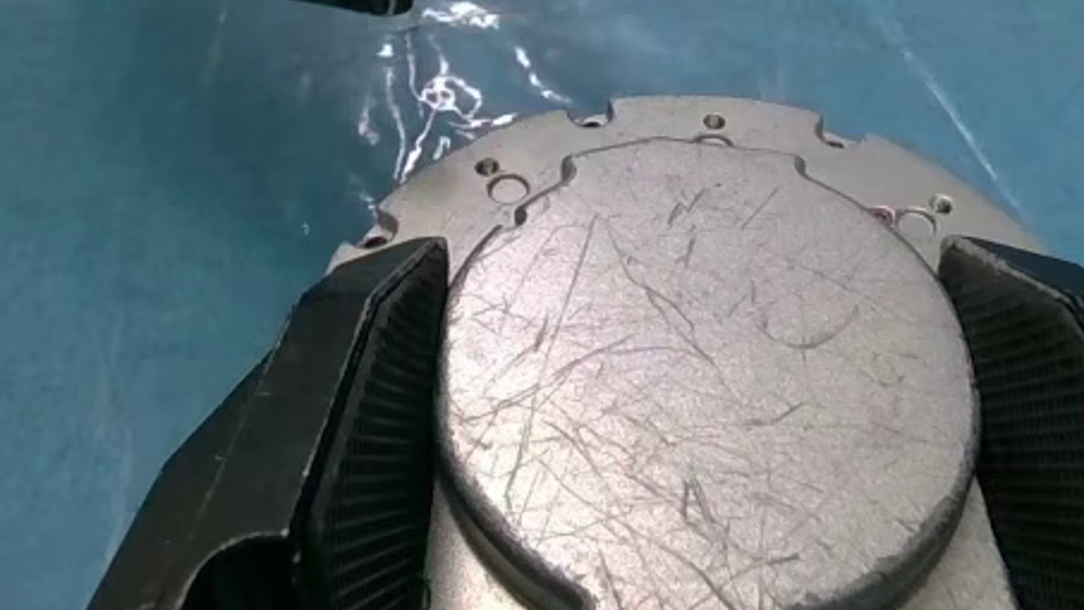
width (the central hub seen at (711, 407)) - 2.0 inches
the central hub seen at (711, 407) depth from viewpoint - 3.3 inches
